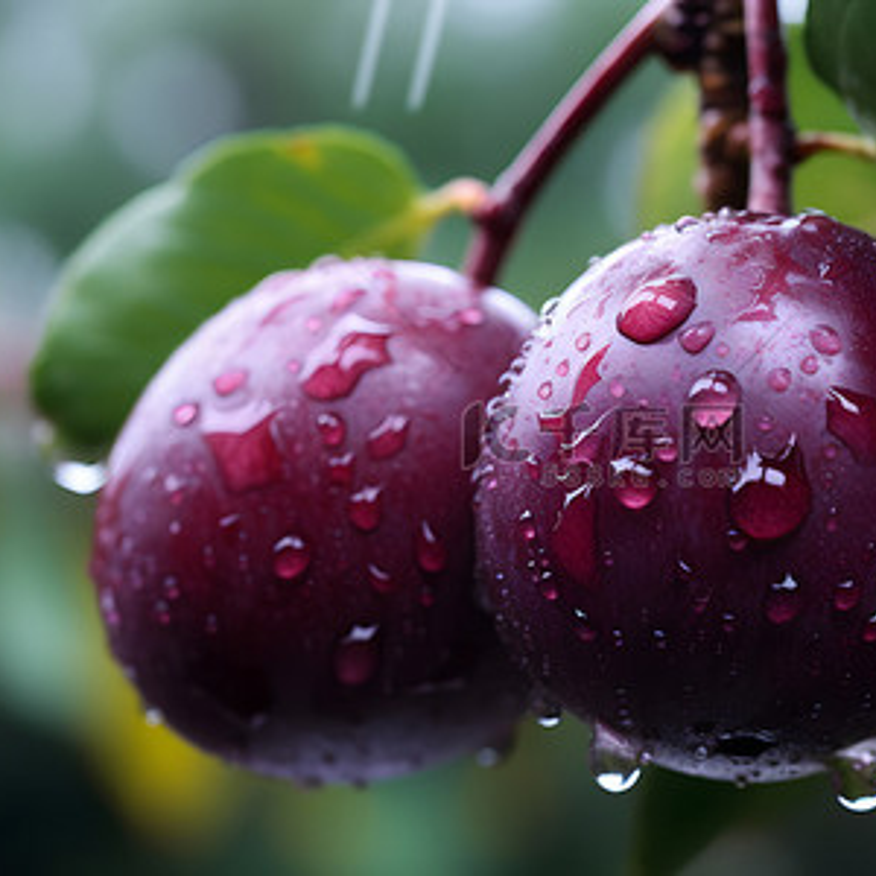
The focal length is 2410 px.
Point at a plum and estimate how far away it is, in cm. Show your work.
Location: (746, 497)
Edge pixels: (711, 778), (781, 217)
Apparent size = √((781 - 711)² + (778 - 217)²) = 565 px
Physical size ≈ 4.8 cm
Distance from the camera = focal length × physical size / apparent size = 2410 × 4.8 / 565 = 20.5 cm
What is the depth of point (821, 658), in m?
0.206
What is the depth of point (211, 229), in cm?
28.1
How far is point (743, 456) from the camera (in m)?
0.202
